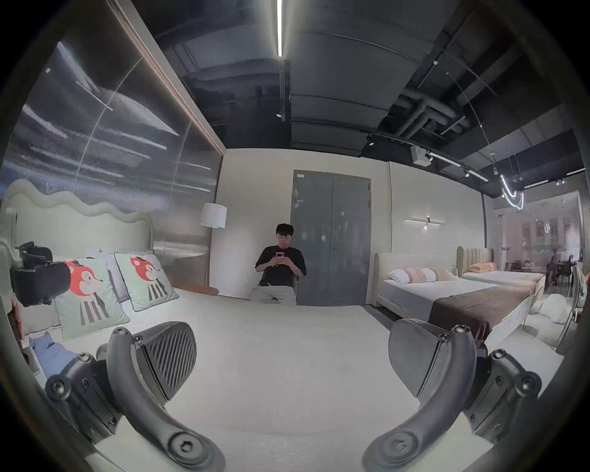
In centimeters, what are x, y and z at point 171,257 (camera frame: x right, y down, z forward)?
(-151.8, 24.9, 180.7)

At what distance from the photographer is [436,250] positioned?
9.623 ft

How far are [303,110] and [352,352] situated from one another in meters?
2.677

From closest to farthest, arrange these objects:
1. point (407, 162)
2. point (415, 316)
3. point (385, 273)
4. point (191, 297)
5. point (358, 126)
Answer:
point (191, 297)
point (415, 316)
point (358, 126)
point (385, 273)
point (407, 162)

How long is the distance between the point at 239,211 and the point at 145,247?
1844 mm

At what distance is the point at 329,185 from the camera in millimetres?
3044

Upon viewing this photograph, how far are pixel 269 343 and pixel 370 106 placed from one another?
8.788 feet

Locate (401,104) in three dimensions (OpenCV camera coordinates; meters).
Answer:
(1.925, -2.401, 2.159)

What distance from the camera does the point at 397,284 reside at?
2.303m

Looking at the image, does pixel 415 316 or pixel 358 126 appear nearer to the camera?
pixel 415 316

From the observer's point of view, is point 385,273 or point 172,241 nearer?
point 172,241

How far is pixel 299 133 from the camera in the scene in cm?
259.8

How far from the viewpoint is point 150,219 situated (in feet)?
4.423

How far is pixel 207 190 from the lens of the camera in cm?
266.5

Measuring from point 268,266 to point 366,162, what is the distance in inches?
109.35

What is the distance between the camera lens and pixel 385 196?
3036 mm

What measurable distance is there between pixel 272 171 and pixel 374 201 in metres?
1.989

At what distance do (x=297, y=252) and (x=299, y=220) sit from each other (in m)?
1.080

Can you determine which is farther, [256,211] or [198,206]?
[256,211]

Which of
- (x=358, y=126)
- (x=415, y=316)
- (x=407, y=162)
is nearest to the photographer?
(x=415, y=316)

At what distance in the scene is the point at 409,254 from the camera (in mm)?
2812

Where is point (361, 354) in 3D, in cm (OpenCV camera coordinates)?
(29.9, 52.5, 63.0)

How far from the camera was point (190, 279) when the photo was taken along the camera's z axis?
2.219 m
